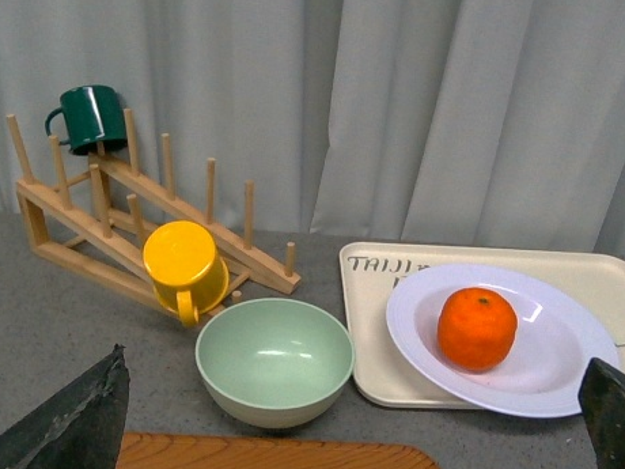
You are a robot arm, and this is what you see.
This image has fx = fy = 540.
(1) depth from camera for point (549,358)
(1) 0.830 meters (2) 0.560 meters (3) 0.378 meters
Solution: (2)
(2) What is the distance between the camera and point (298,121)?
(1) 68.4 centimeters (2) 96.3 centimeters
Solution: (1)
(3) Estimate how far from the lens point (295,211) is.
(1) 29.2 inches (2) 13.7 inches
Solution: (1)
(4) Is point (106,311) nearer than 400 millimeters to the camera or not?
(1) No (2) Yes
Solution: (1)
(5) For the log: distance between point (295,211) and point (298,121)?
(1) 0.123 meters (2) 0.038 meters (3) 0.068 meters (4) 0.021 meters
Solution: (1)
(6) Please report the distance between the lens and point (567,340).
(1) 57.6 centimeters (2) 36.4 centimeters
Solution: (1)
